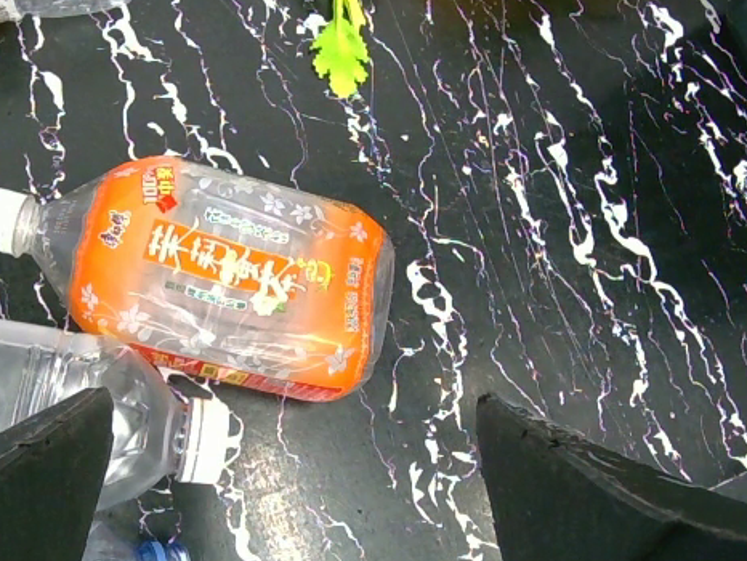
I need to know whether the squashed orange-labelled plastic bottle is narrow enough for fingers that open to 6cm. Is it? (yes/no)
No

Picture-wise, is the white cap @ 205,441 up or down from the squashed orange-labelled plastic bottle?
Down

